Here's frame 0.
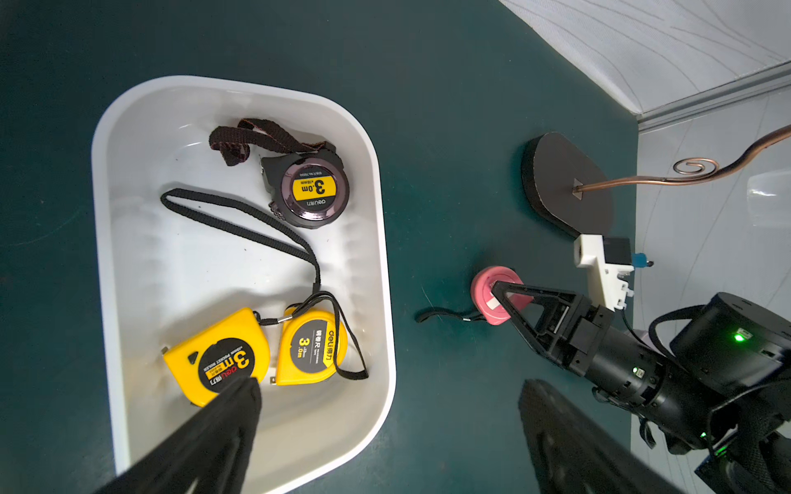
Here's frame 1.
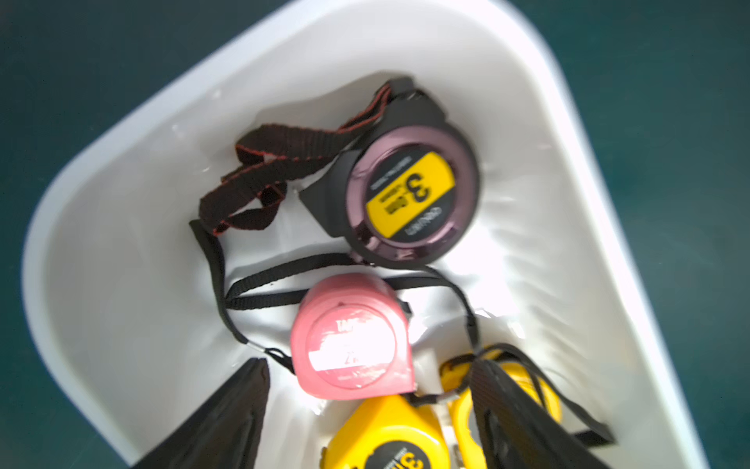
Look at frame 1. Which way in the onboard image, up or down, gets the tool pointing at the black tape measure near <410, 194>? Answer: up
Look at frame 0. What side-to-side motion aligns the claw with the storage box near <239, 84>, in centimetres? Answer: left by 9.3 cm
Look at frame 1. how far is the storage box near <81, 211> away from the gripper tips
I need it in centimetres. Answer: 10.2 cm
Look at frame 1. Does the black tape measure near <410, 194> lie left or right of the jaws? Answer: right
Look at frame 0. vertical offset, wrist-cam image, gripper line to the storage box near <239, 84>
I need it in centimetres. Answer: up by 9.1 cm
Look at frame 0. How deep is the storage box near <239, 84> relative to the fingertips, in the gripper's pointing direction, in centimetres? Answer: 13.0 cm
